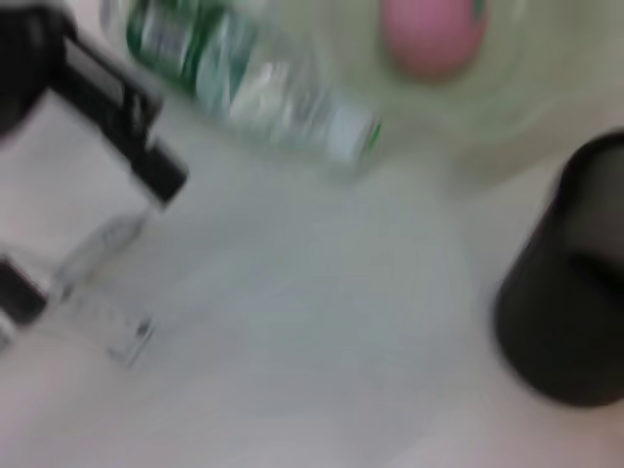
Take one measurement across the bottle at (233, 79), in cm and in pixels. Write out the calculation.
Actual size ≈ 5.8 cm
Opposite edges: (209, 114), (271, 26)
Size in pixels = √((271 − 209)² + (114 − 26)²) = 108 px
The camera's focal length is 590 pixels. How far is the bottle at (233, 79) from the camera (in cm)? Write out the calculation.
Distance from the camera = focal length × actual size ÷ size in pixels = 590 × 5.8 ÷ 108 = 31.7 cm
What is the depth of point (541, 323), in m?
0.241
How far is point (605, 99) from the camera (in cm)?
35.5
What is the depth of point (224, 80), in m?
0.312
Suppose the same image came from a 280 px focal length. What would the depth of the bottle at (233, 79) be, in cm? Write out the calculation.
Distance from the camera = focal length × actual size ÷ size in pixels = 280 × 5.8 ÷ 108 = 15.0 cm
